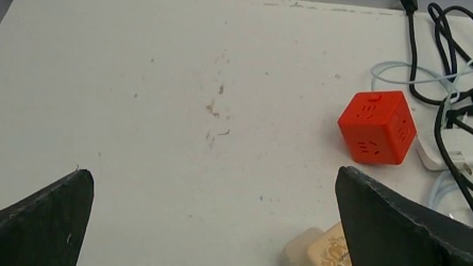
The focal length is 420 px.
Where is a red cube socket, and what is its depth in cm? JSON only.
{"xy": [376, 126], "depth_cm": 42.6}
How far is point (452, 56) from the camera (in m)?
0.590
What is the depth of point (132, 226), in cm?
41.0
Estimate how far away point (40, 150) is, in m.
0.451
